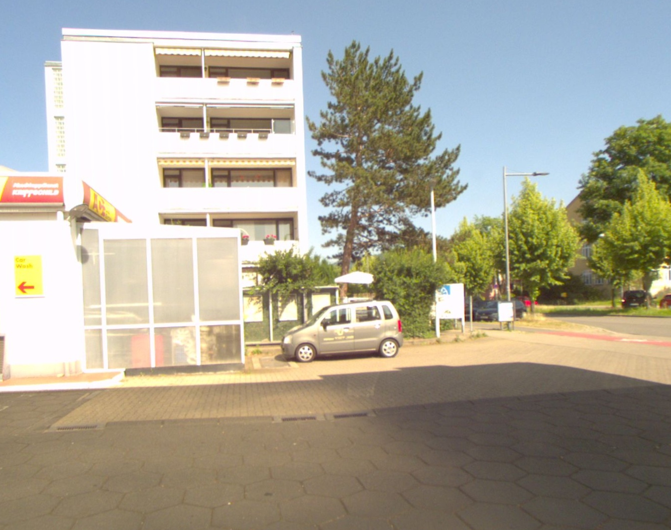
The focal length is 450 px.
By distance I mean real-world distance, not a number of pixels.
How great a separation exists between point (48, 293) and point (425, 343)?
11.5 meters

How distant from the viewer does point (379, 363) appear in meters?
12.6

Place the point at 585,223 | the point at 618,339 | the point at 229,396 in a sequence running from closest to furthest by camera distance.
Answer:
the point at 229,396
the point at 618,339
the point at 585,223

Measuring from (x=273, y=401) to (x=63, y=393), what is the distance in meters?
4.19

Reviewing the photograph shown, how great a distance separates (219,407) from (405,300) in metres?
9.59

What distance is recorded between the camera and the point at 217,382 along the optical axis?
968 centimetres

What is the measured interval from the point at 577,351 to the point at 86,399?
12.8 meters

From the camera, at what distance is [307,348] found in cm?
1251

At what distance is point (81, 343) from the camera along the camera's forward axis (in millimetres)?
9556

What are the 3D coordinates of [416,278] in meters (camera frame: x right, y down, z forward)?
(2.63, 0.50, 15.75)

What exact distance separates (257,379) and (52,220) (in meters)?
5.60

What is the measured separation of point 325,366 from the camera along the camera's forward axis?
1250 centimetres

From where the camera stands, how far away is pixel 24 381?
8983 millimetres

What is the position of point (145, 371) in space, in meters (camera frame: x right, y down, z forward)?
(-4.45, 2.47, 9.92)

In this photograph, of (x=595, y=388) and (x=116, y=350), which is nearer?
(x=595, y=388)

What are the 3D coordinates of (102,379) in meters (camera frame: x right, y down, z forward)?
(-5.21, 2.53, 9.38)

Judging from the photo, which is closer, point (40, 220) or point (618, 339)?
point (40, 220)

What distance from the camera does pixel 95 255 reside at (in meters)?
9.87

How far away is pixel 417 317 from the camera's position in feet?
52.9

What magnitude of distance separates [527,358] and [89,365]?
11.0m

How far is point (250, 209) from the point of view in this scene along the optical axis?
2392 centimetres

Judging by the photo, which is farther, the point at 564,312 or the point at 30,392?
the point at 564,312

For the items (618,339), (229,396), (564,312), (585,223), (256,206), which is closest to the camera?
(229,396)
